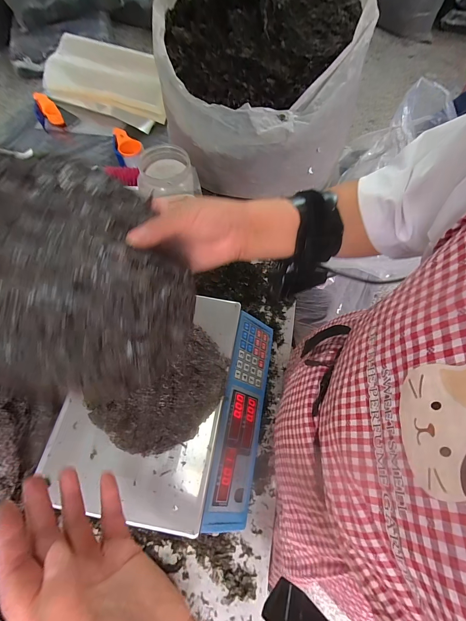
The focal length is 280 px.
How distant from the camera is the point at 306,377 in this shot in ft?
1.142

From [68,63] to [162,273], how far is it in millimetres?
1351

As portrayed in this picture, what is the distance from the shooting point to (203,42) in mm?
661

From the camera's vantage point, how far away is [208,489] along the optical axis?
0.387 m

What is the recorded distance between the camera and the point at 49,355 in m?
0.166

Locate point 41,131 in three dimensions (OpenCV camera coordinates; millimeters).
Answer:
(-735, -686, 1080)

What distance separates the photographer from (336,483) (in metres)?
0.223

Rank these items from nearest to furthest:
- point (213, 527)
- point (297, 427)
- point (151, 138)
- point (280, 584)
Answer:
point (280, 584)
point (297, 427)
point (213, 527)
point (151, 138)

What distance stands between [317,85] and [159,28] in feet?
1.278

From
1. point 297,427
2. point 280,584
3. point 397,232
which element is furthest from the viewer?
point 297,427

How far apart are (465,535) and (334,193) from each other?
11.65 inches

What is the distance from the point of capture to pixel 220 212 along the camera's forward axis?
0.889 feet

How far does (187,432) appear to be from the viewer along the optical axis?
384 mm

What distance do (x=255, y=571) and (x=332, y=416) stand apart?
16.74 inches

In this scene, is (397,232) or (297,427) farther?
(297,427)

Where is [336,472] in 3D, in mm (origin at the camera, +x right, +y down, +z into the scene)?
(83, 130, 225)

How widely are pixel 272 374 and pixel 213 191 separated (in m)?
0.559

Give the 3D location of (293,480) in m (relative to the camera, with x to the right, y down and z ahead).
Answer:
(0.069, 0.198, 0.324)

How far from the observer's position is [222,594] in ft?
1.502

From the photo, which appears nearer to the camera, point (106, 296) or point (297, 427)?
point (106, 296)

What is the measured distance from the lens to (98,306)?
0.205 meters

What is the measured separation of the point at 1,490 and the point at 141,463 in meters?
0.176

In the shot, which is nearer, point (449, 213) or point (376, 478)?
point (376, 478)
